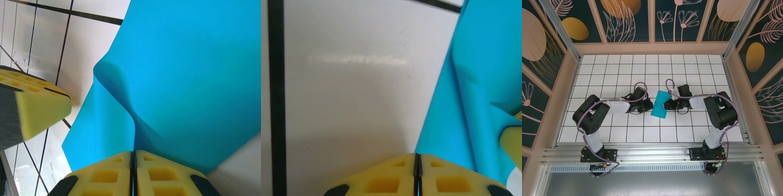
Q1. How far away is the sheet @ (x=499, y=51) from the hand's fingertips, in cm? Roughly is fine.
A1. 8

